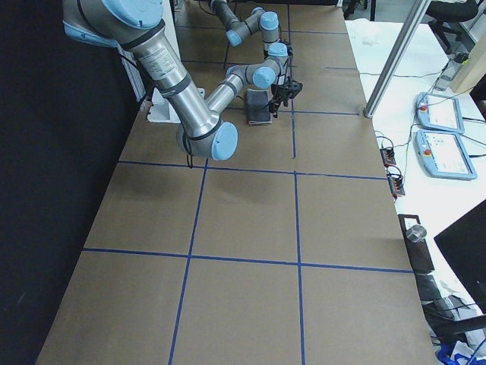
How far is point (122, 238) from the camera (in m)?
1.06
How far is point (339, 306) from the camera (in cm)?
92.8
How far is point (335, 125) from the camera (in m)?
1.41
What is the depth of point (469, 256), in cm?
86.6
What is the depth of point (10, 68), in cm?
73.5
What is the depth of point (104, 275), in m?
0.98
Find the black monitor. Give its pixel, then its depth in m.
(463, 243), 0.881 m
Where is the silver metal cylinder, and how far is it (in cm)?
(416, 233), 108.5 cm
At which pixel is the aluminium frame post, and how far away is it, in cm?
(416, 12), 102.0 cm
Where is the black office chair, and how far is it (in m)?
(452, 12), 2.970 m
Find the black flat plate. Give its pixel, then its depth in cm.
(419, 254), 106.4 cm
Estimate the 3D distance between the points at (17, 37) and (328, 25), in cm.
185.9
